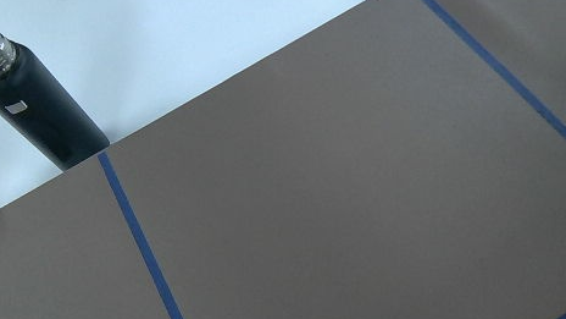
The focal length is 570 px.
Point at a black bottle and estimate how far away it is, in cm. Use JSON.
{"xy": [7, 75], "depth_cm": 56.2}
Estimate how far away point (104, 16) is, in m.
0.874
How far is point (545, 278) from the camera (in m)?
0.486
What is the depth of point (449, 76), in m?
0.596
